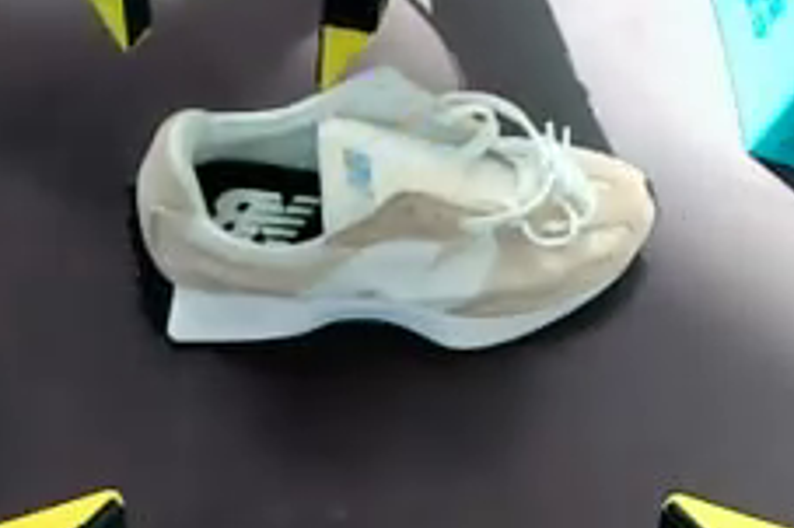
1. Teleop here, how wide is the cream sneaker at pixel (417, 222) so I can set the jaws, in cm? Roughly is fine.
13
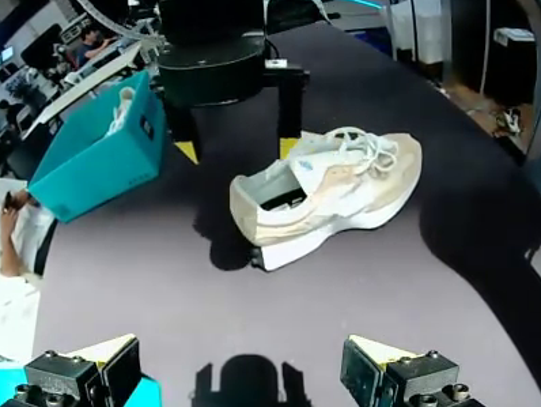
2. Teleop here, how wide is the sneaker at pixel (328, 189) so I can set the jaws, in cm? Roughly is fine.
14
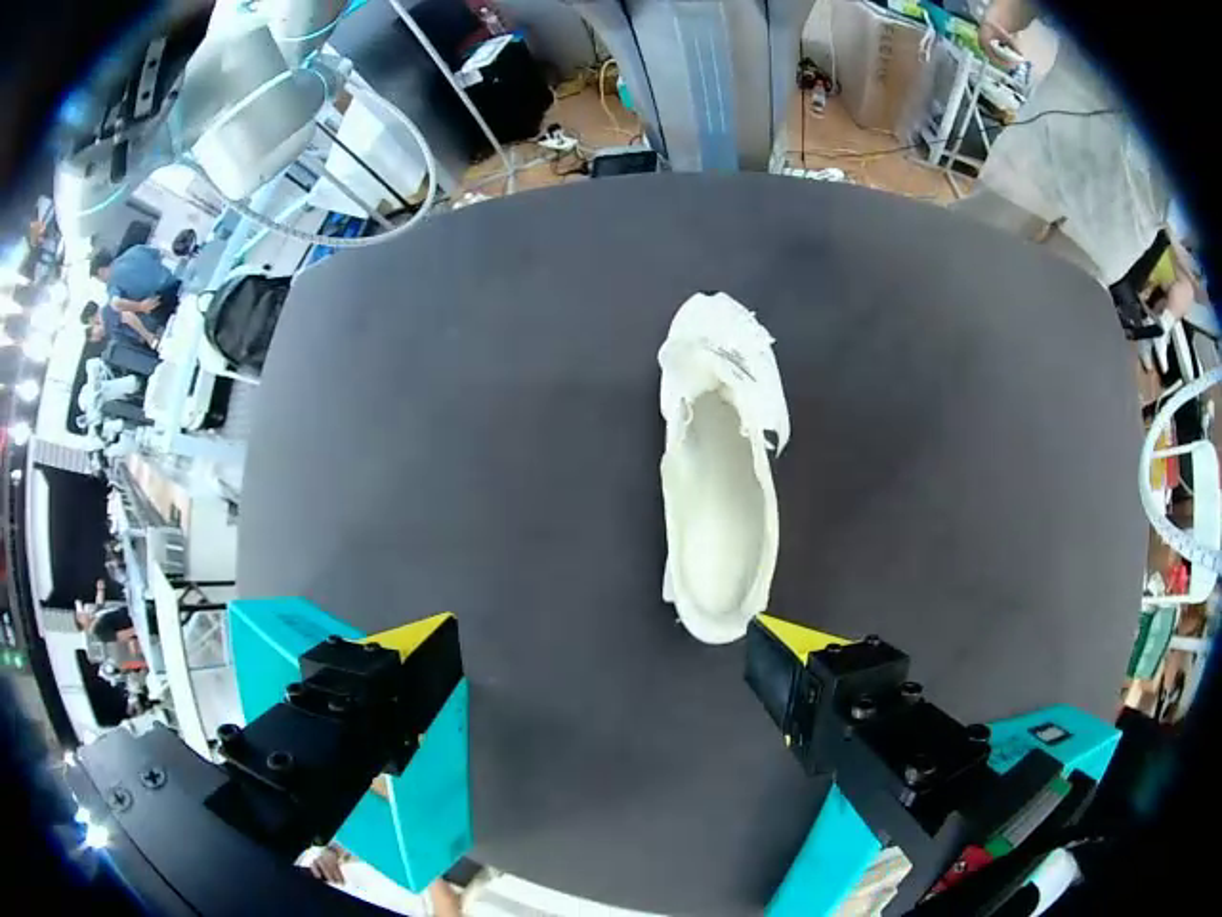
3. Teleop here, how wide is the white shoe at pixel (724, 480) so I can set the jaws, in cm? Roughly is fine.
7
